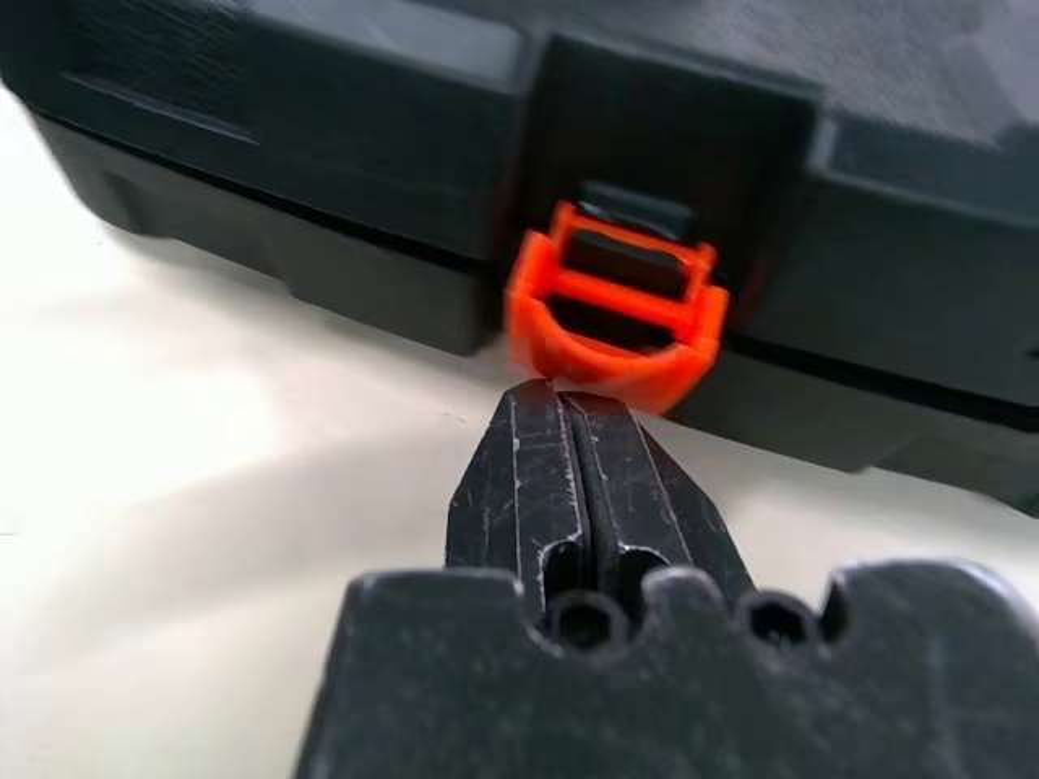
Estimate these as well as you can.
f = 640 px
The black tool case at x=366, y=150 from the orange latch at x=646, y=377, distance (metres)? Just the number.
0.048
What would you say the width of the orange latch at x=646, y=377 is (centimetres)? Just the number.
2.7
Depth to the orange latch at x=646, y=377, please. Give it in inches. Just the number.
3.3
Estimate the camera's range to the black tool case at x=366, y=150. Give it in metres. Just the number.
0.086
